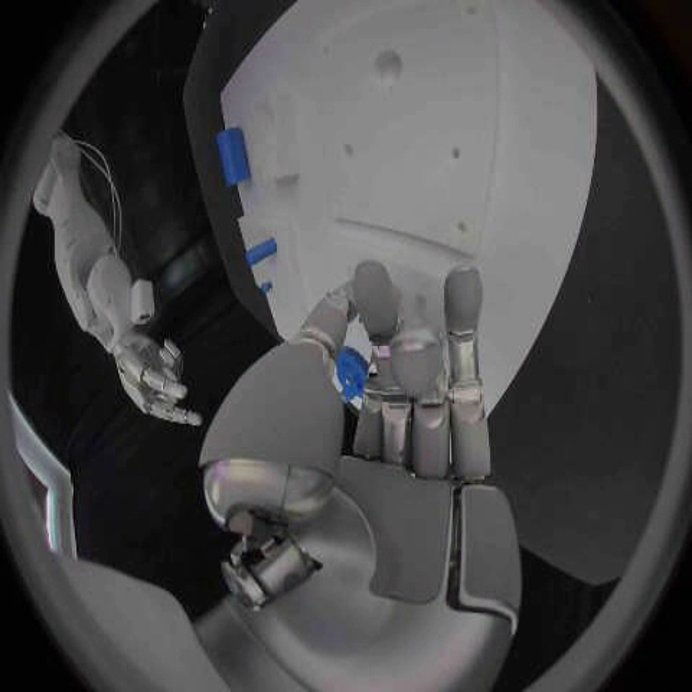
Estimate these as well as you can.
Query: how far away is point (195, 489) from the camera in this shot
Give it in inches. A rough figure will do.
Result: 21 inches.
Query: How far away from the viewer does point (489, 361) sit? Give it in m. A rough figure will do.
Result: 0.12 metres.
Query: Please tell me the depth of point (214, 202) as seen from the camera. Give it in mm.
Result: 289 millimetres.
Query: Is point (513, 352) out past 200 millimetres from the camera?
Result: No.
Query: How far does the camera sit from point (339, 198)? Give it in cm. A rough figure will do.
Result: 13 centimetres.
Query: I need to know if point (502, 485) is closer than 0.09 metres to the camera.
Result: No.
